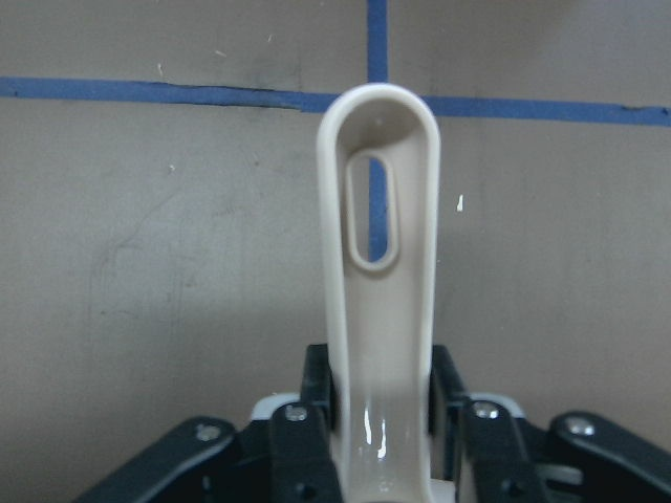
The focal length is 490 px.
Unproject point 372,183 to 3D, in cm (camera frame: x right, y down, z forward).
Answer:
(1.4, -3.1, 23.1)

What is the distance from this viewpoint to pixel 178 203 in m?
0.225

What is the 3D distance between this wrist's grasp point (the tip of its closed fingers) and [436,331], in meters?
0.073

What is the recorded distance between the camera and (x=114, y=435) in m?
0.212

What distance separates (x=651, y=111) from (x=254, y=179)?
19.9 centimetres

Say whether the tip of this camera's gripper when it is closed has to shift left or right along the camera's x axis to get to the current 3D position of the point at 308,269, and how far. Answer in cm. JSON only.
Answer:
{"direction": "left", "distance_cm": 2.8}

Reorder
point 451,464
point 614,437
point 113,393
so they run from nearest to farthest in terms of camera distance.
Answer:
point 614,437
point 451,464
point 113,393

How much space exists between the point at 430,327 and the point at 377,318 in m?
0.016

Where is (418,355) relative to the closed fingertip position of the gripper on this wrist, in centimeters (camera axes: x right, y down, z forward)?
(1.1, -0.7, -1.3)

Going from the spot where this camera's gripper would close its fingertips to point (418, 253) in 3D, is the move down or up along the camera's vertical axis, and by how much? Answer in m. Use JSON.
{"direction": "up", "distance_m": 0.038}

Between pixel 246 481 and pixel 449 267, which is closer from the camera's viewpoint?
pixel 246 481

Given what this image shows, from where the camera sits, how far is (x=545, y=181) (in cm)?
23.6

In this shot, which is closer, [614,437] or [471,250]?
[614,437]

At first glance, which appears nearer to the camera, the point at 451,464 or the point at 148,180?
the point at 451,464

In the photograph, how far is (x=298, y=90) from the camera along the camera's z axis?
0.234 metres

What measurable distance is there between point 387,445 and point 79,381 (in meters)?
0.143

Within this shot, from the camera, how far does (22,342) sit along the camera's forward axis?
0.704 feet

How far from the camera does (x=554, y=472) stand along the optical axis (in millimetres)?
80

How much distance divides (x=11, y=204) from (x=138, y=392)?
0.103 meters

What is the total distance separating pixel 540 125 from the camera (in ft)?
0.784

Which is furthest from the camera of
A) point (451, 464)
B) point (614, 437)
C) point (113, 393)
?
point (113, 393)

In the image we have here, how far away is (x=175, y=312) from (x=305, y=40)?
143 mm

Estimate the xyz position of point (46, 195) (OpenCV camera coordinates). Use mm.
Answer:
(-135, -25, 222)

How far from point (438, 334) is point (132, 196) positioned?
154 millimetres

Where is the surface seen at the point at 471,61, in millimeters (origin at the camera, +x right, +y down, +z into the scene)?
(63, -93, 241)

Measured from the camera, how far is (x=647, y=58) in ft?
0.808

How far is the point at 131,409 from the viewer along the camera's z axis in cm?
21.4
